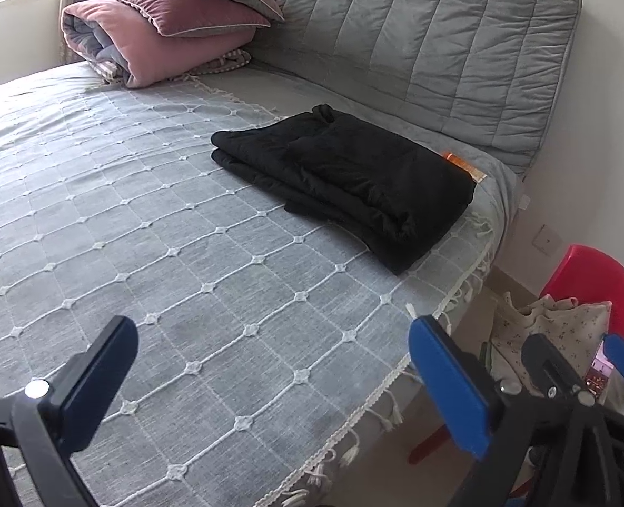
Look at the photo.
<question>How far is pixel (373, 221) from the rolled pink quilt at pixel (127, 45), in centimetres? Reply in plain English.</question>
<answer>They're about 90.9 cm apart.</answer>
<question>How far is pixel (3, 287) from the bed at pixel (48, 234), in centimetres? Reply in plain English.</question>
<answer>They're about 10.6 cm apart.</answer>
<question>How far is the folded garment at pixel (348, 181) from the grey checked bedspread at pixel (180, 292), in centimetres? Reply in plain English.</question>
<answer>They're about 27.7 cm apart.</answer>
